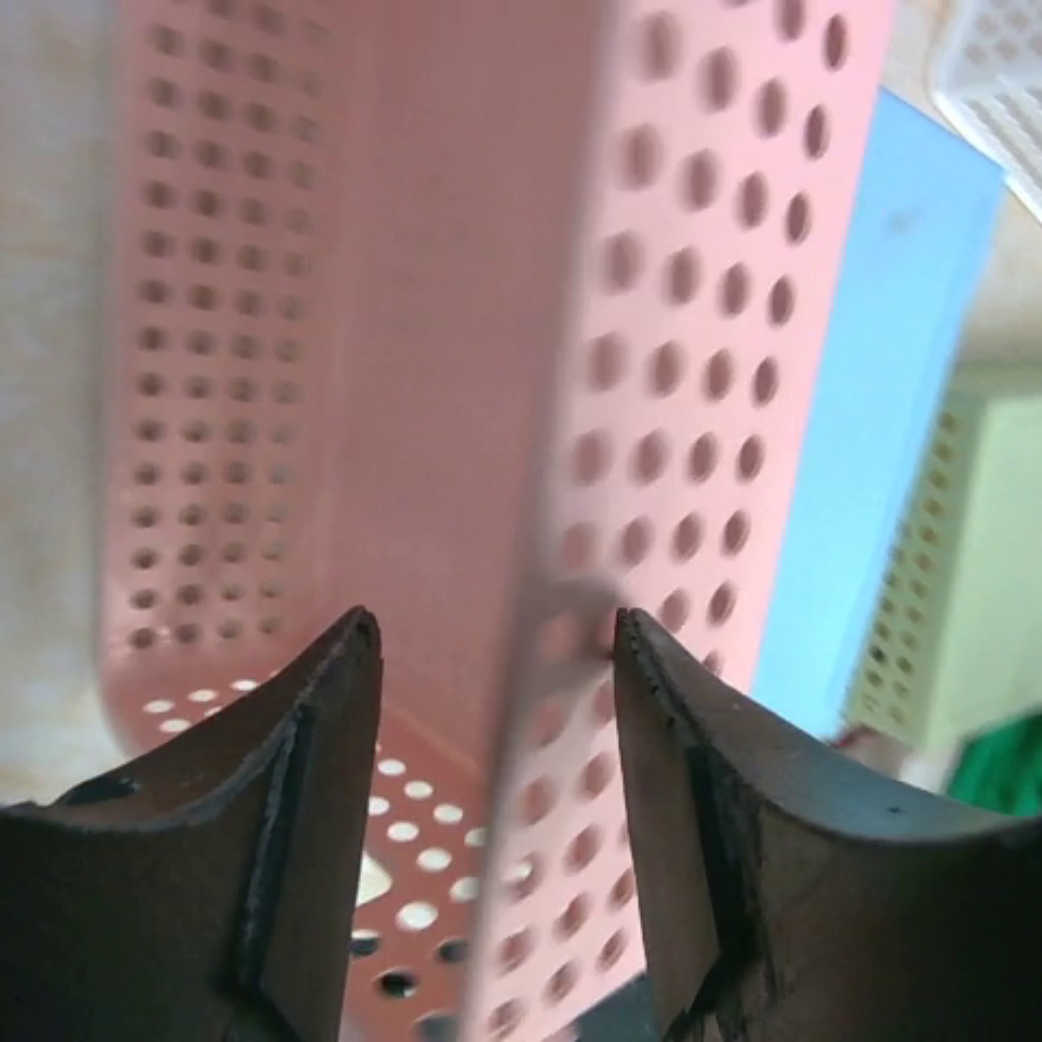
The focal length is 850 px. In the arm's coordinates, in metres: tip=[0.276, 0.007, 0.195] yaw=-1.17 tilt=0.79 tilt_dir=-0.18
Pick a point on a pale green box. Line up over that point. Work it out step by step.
Pale green box: pixel (1034, 558)
Going straight down, the gripper lands at: (498, 631)
Gap right in the picture ≈ 0.399 m
Gap up in the picture ≈ -0.074 m (measured in the arm's xy plane; from this camera angle, the point appears above the landing spot)
Picture right, in the arm's axes = (cos(yaw), sin(yaw)) = (cos(-1.17), sin(-1.17)) = (0.390, -0.921)
Picture up, in the arm's axes = (-sin(yaw), cos(yaw)) = (0.921, 0.390)
Move = gap right × picture right + gap up × picture up = 0.399 × (0.390, -0.921) + (-0.074) × (0.921, 0.390) = (0.087, -0.396) m
New position = tip + move = (0.276, 0.007) + (0.087, -0.396) = (0.363, -0.389) m
Distance to move = √(0.087² + (-0.396)²) = 0.405 m
Lined up already (within 0.02 m)? 0.405 ≥ 0.02, so no
